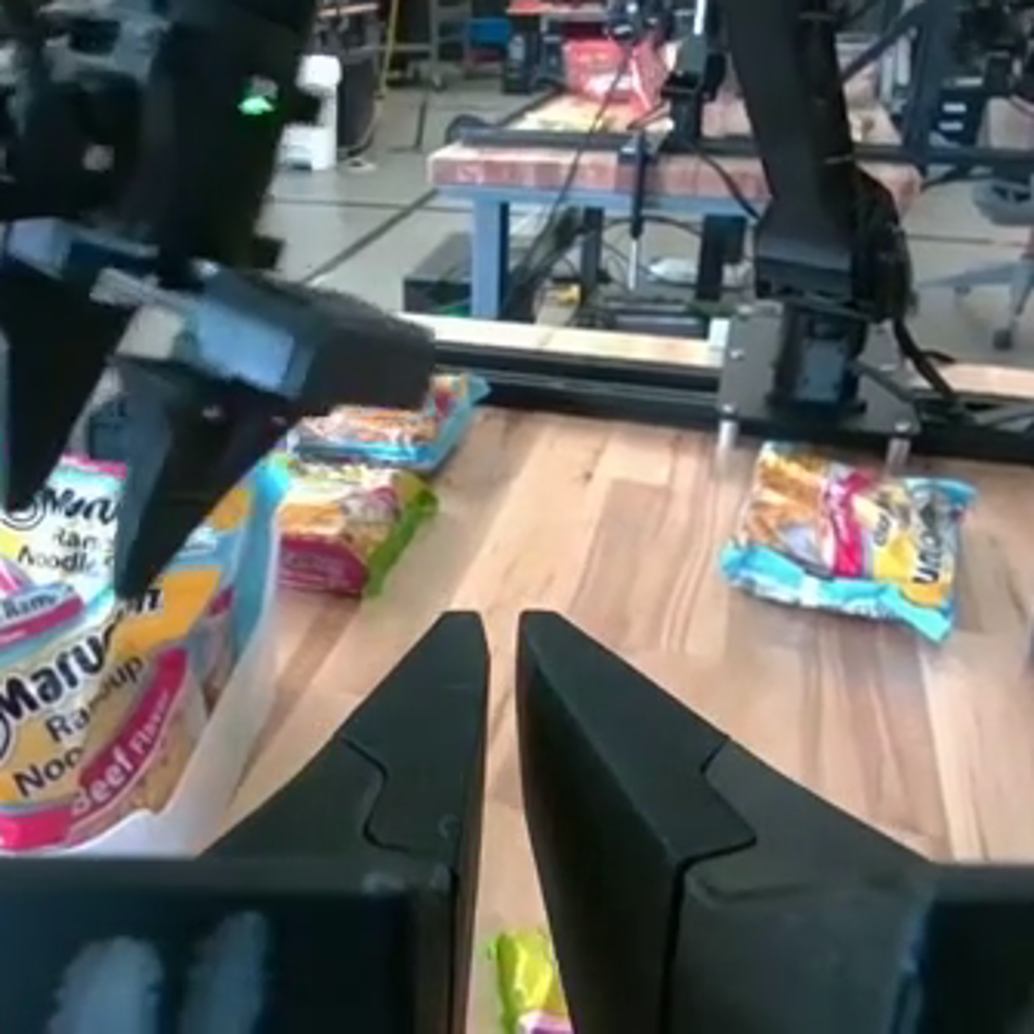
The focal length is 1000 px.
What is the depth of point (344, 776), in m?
0.068
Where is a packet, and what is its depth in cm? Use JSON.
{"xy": [847, 544], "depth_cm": 49.6}
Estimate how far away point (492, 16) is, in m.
5.769
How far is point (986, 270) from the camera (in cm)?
349.0
